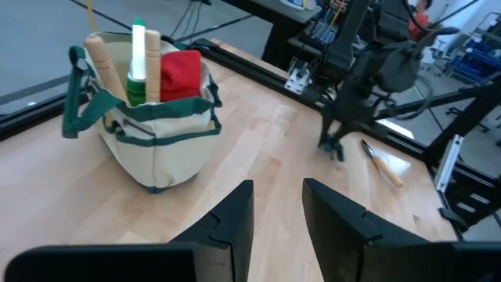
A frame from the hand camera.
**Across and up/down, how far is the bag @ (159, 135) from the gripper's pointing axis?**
4.3 inches to the left, 1.1 inches down

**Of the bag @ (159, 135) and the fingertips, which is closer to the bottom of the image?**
the fingertips

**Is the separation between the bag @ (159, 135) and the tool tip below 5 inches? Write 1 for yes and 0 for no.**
0

